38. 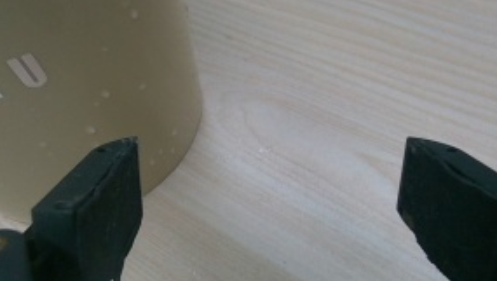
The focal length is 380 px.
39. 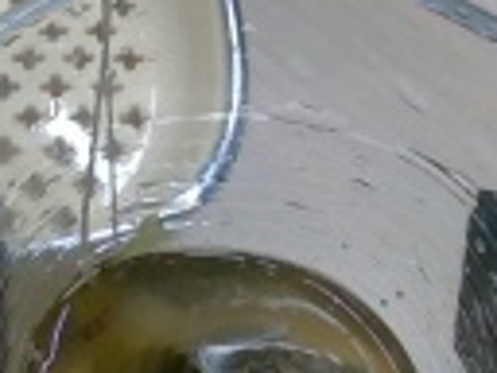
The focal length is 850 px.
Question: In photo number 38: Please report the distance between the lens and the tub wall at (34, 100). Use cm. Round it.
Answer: 11 cm

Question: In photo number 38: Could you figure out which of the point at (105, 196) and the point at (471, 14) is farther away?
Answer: the point at (471, 14)

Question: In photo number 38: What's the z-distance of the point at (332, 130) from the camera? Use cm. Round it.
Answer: 20 cm

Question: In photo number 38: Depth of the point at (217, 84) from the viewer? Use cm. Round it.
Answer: 22 cm

